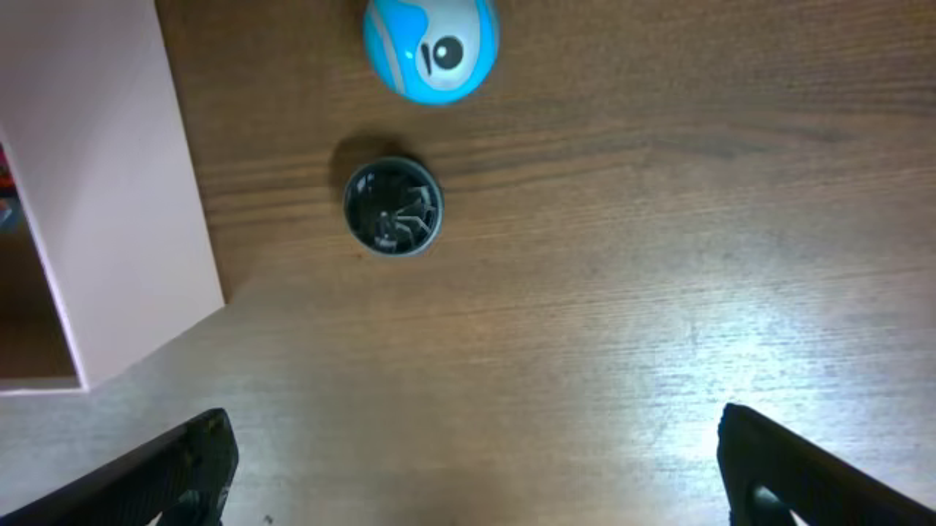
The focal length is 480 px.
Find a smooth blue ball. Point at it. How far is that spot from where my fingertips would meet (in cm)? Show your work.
Where the fingertips would meet: at (462, 435), depth ≈ 9.5 cm
Smooth blue ball: at (430, 37), depth ≈ 18.8 cm
Forward = object depth - fingertip depth = 18.8 - 9.5 = 9.3 cm
Right of the fingertips ≈ -1.3 cm
Down from the fingertips ≈ -12.4 cm
Distance = sqrt(forward^2 + right^2 + down^2) = sqrt(9.3^2 + (-1.3)^2 + (-12.4)^2) = 15.6 cm
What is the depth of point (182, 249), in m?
0.257
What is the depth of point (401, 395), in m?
0.303
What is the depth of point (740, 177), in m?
0.251
